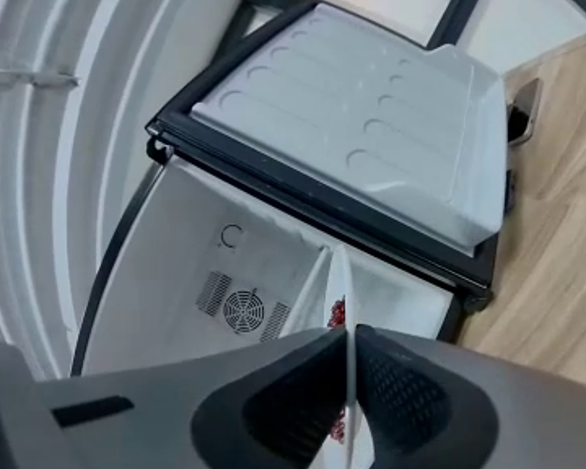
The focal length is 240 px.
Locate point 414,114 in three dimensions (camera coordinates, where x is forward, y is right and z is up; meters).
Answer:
(0.303, 0.172, 0.176)

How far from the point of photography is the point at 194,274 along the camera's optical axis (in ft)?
1.692

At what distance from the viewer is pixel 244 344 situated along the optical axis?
497mm

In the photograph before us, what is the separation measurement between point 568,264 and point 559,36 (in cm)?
142.6

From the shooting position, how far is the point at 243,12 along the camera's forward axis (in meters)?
0.893

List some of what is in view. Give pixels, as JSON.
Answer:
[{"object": "plate", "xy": [329, 321]}]

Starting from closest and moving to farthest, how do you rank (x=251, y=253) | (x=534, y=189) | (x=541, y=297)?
(x=541, y=297)
(x=534, y=189)
(x=251, y=253)

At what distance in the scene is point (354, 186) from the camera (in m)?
0.250

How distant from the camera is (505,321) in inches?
8.52

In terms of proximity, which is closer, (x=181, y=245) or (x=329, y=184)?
(x=329, y=184)

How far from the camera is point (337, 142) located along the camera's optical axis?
0.933 ft

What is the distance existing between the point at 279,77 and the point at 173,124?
156 millimetres

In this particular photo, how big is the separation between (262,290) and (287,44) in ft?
1.469

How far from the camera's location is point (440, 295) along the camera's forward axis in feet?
0.937

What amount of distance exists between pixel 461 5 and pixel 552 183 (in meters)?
1.079

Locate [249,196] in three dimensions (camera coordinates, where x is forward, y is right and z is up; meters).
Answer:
(0.308, -0.054, 0.047)

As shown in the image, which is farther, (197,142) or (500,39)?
(500,39)

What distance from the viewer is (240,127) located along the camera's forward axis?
265mm
